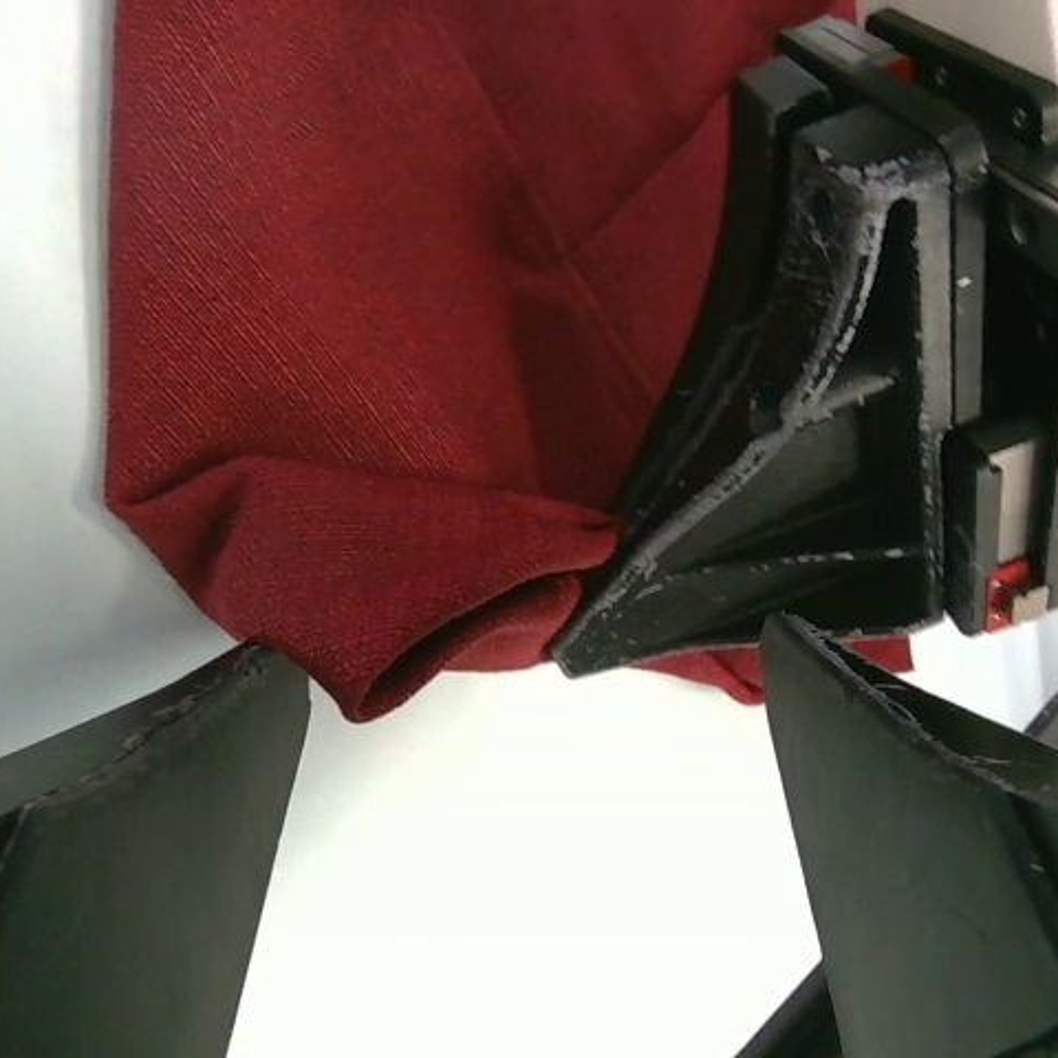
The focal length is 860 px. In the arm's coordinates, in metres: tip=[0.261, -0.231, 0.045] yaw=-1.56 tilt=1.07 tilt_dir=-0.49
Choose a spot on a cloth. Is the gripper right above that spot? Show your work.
Cloth: pixel (415, 230)
Where the gripper would land: (497, 633)
Gap right in the image ≈ -0.001 m
Gap up in the image ≈ 0.080 m
Image right, in the arm's axes = (cos(yaw), sin(yaw)) = (cos(-1.56), sin(-1.56)) = (0.011, -1.000)
Image up, in the arm's axes = (-sin(yaw), cos(yaw)) = (1.000, 0.011)
Move = gap right × image right + gap up × image up = -0.001 × (0.011, -1.000) + 0.080 × (1.000, 0.011) = (0.080, 0.002) m
New position = tip + move = (0.261, -0.231) + (0.080, 0.002) = (0.341, -0.229) m
Distance to move = √(0.080² + 0.002²) = 0.080 m
Lined up (within 0.02 m)? 0.080 ≥ 0.02, so no
